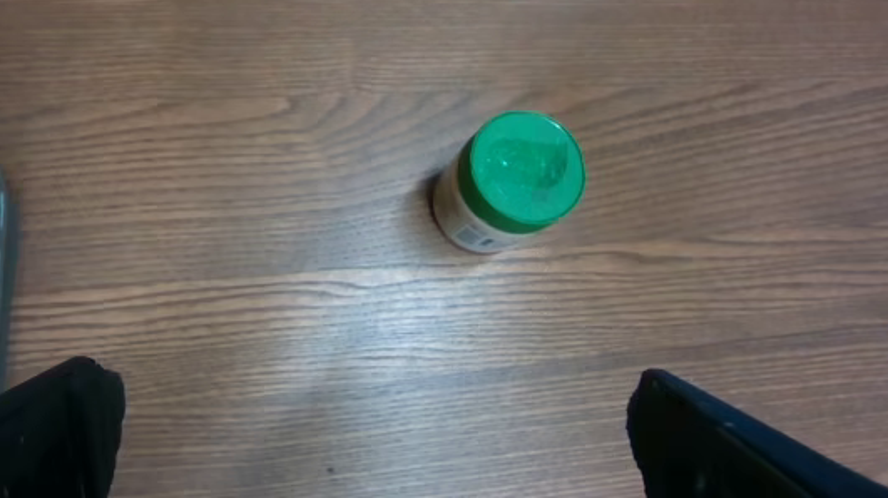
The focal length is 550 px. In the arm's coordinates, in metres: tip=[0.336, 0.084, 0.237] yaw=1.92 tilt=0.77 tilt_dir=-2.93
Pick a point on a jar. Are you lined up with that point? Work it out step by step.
Jar: pixel (510, 182)
Spot straight below the gripper: (318, 374)
Error right in the image ≈ 0.094 m
Error up in the image ≈ 0.098 m
Image right, in the arm's axes = (cos(yaw), sin(yaw)) = (cos(1.92), sin(1.92)) = (-0.342, 0.940)
Image up, in the arm's axes = (-sin(yaw), cos(yaw)) = (-0.940, -0.342)
Move = error right · image right + error up · image up = 0.094 · (-0.342, 0.940) + 0.098 · (-0.940, -0.342) = (-0.124, 0.055) m
Goal = tip + move = (0.336, 0.084) + (-0.124, 0.055) = (0.212, 0.139) m
Distance to move = √((-0.124)² + 0.055²) = 0.136 m
Lined up (within 0.02 m)? 0.136 ≥ 0.02, so no
